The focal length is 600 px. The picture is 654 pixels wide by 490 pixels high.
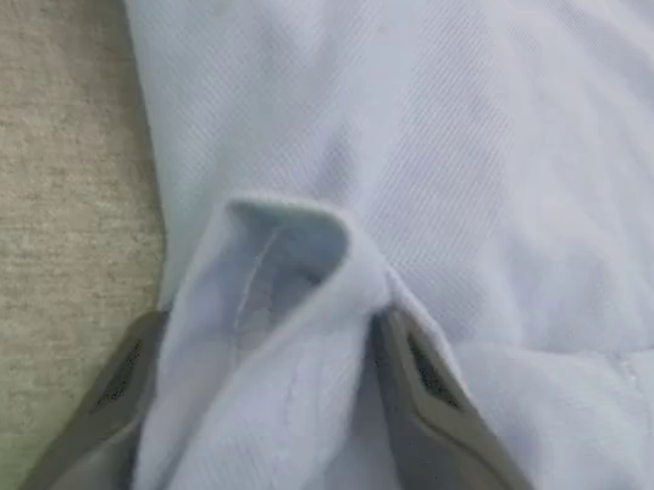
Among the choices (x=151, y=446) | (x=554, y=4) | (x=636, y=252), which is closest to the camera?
(x=151, y=446)

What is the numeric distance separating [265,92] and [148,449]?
0.066m

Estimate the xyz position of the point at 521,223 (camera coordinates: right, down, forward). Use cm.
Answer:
(4.1, -0.4, 13.5)

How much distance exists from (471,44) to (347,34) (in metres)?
0.043

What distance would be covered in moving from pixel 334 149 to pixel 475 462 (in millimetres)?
60

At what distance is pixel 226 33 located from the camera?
4.35 inches

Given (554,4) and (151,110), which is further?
(554,4)

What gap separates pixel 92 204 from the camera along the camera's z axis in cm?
9.9

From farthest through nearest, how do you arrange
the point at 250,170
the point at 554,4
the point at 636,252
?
1. the point at 554,4
2. the point at 636,252
3. the point at 250,170

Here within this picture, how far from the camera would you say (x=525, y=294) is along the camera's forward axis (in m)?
0.133

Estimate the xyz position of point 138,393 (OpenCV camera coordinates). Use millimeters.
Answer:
(-27, 21, 81)

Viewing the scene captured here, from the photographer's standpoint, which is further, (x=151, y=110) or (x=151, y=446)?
(x=151, y=110)

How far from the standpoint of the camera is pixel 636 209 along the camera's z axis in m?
0.189

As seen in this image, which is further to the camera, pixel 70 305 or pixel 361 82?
pixel 361 82

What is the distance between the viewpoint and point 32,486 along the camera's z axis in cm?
6.6

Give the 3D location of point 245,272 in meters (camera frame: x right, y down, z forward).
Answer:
(-0.013, 0.004, 0.096)

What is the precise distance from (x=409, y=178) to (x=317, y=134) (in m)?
0.023

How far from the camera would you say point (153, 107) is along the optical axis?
0.352 ft

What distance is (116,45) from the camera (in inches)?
4.45

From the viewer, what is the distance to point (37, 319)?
3.43 inches

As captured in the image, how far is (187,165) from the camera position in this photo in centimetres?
10.4

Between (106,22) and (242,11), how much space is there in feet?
0.088

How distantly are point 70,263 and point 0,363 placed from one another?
19mm
